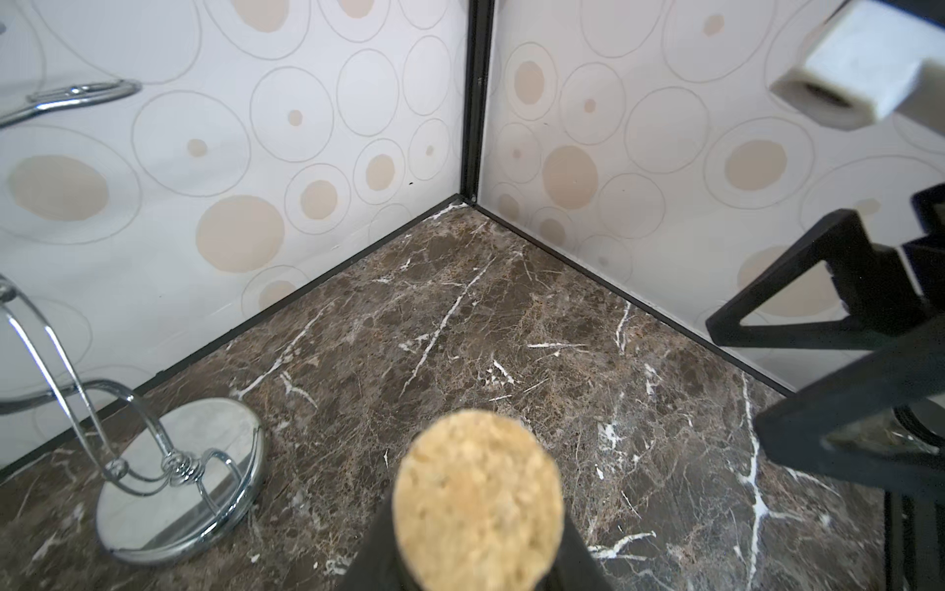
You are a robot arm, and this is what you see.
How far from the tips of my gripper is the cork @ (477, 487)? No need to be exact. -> 4 cm
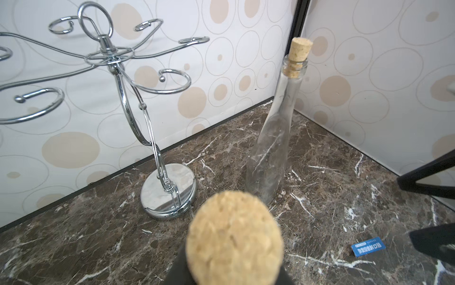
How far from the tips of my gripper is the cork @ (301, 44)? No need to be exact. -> 18 cm
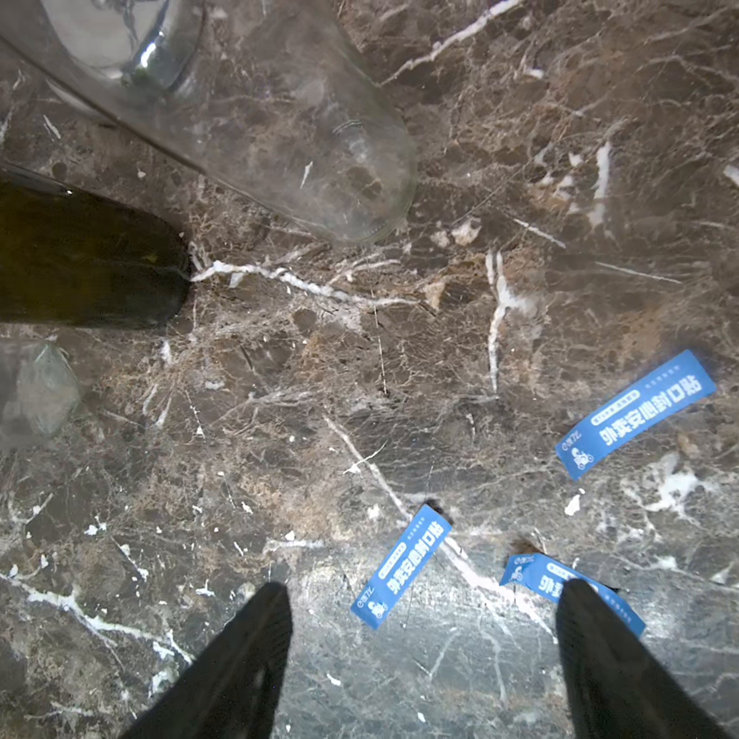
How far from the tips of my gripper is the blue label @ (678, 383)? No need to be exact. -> 16 cm
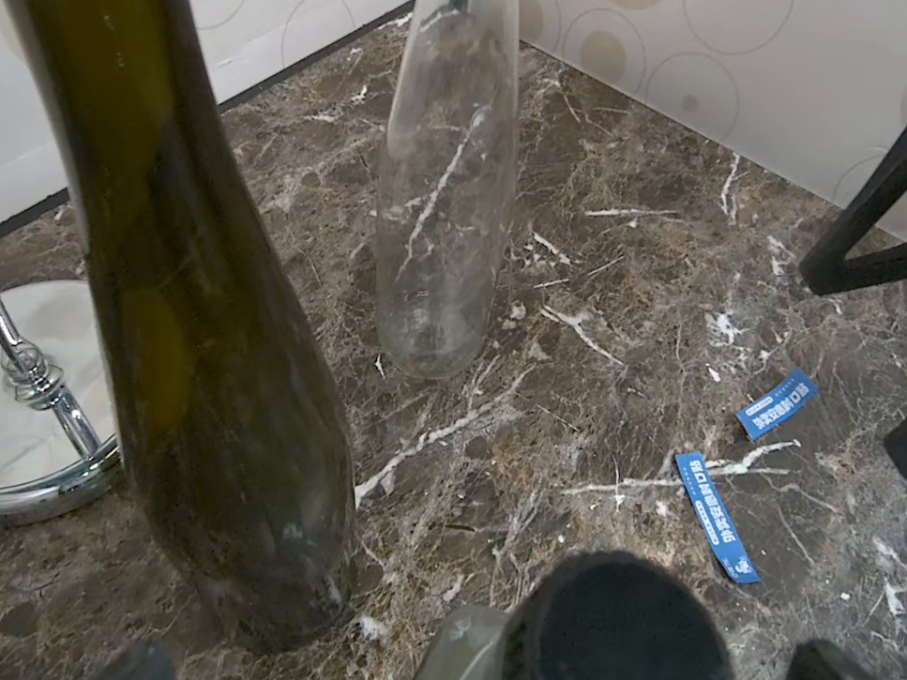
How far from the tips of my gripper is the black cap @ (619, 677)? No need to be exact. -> 3 cm
